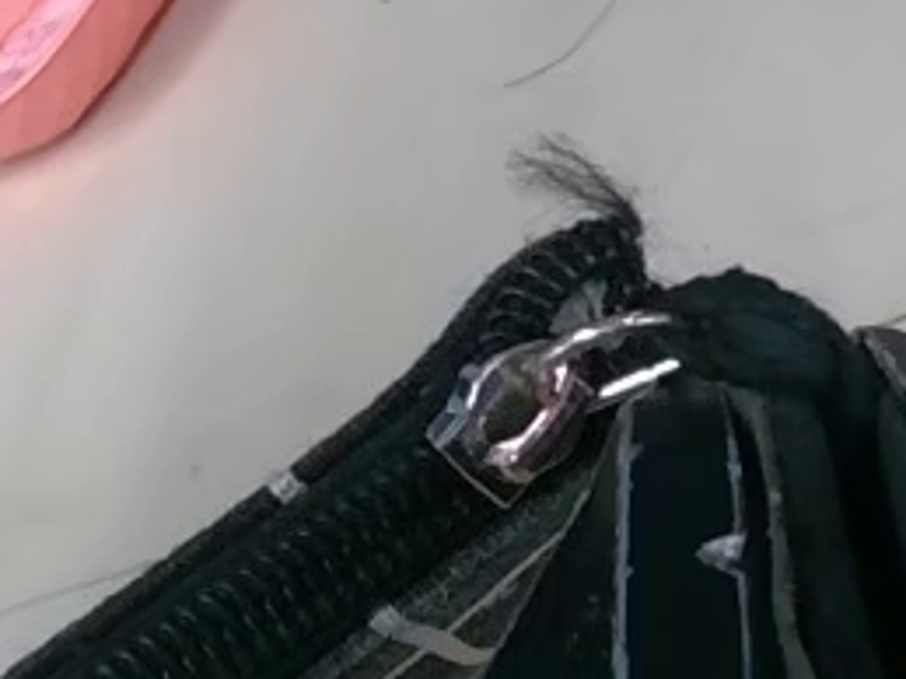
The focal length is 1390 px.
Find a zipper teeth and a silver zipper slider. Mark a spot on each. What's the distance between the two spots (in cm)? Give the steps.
Zipper teeth: at (218, 628), depth ≈ 10.3 cm
Silver zipper slider: at (519, 407), depth ≈ 10.0 cm
Offset in the image plane ≈ 2.8 cm
Depth offset = 10.3 − 10.0 = 0.3 cm
Straight-line distance = √(offset in the image plane² + depth offset²) = √(2.8² + 0.3²) = 2.8 cm
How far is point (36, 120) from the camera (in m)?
0.35
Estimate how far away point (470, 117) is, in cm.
29.5
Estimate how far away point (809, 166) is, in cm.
24.5
